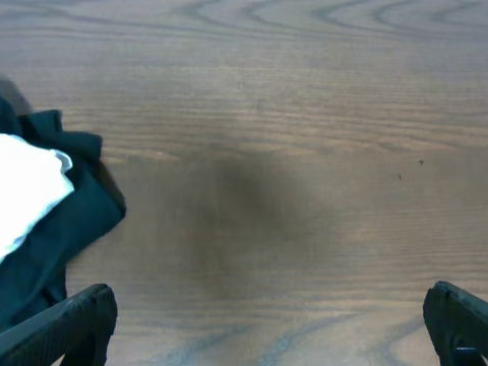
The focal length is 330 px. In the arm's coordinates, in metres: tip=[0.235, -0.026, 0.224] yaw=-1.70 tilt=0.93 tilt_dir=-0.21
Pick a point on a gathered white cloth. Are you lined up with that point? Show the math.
Gathered white cloth: at (8, 183)
Going straight down, the gripper lands at: (241, 333)
Error right in the picture ≈ -0.189 m
Error up in the picture ≈ 0.101 m
Picture right, in the arm's axes = (cos(yaw), sin(yaw)) = (cos(-1.70), sin(-1.70)) = (-0.129, -0.992)
Picture up, in the arm's axes = (-sin(yaw), cos(yaw)) = (0.992, -0.129)
Move = error right × picture right + error up × picture up = -0.189 × (-0.129, -0.992) + 0.101 × (0.992, -0.129) = (0.125, 0.174) m
Target = tip + move = (0.235, -0.026) + (0.125, 0.174) = (0.360, 0.148) m
Distance to move = √(0.125² + 0.174²) = 0.214 m
Lined up (within 0.02 m)? 0.214 ≥ 0.02, so no
